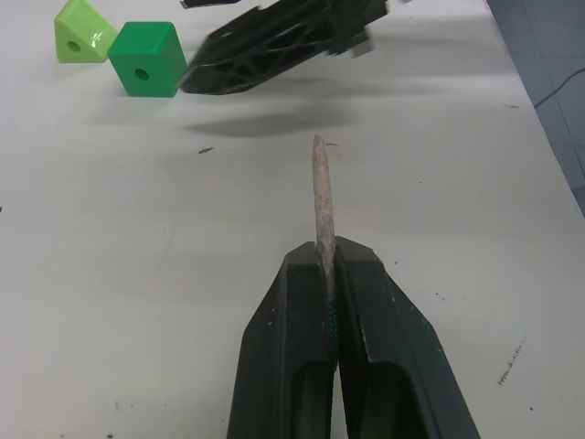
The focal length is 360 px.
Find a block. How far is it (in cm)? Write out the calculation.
Location: (147, 57)
Endpoints: (110, 59), (185, 59)
Size in pixels = 185 - 110 = 75 px
Physical size ≈ 3.9 cm
Distance = focal length × physical size / size in pixels = 360 × 3.9 / 75 = 18.7 cm
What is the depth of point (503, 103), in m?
0.195
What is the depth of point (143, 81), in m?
0.195
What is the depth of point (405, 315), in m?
0.068
